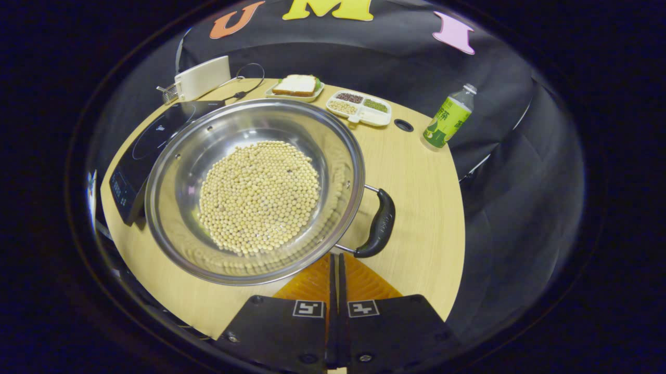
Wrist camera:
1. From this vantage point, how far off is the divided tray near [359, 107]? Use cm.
36.8
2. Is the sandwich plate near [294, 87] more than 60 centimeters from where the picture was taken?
no
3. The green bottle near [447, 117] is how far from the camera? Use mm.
259
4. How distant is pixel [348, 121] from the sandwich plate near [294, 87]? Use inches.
7.6
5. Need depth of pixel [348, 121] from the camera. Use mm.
343
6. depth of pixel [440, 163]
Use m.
0.323
